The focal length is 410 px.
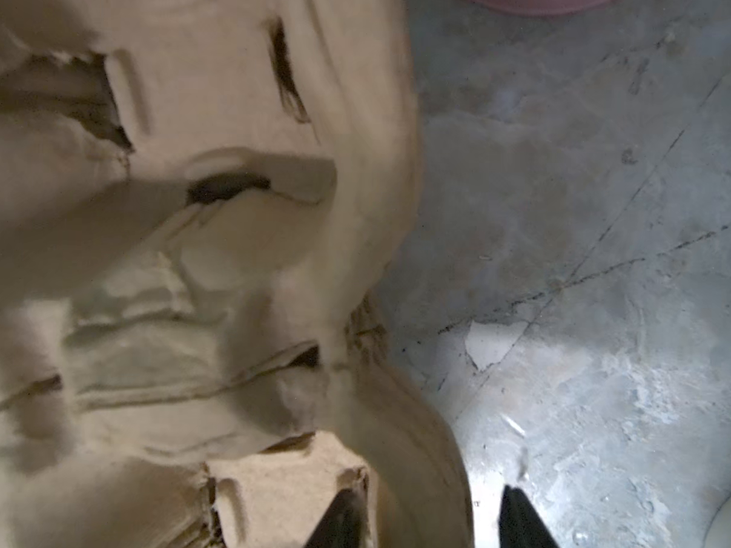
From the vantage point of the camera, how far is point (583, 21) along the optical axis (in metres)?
0.111

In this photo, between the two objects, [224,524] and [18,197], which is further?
[224,524]

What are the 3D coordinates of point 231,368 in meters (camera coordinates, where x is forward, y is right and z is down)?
(0.079, -0.024, 0.016)

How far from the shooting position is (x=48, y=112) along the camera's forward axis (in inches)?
3.93

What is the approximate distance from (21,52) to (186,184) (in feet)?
0.127

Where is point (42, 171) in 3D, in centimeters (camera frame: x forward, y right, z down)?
(9.9, -6.7, -2.0)

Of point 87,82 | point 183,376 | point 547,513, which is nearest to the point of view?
point 183,376

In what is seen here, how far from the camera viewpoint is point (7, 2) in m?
0.094

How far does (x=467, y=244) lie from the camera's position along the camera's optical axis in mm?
127

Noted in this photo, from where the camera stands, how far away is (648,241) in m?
0.114

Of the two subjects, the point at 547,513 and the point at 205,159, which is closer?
the point at 205,159

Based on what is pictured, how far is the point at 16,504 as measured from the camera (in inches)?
3.67

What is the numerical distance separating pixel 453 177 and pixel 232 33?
0.068 metres

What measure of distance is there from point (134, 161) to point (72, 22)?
2.8cm

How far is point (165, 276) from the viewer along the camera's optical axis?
83 mm

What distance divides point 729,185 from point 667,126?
0.025m

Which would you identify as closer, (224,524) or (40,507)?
(40,507)

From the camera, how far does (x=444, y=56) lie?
12.1 centimetres

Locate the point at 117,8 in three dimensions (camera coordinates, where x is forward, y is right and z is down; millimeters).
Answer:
(97, -51, -53)

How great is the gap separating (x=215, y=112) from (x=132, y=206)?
0.028 meters

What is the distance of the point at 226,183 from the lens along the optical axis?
9.9 cm

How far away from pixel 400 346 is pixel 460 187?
53 millimetres

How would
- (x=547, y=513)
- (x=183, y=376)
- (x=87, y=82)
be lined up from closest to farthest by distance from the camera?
(x=183, y=376) → (x=87, y=82) → (x=547, y=513)
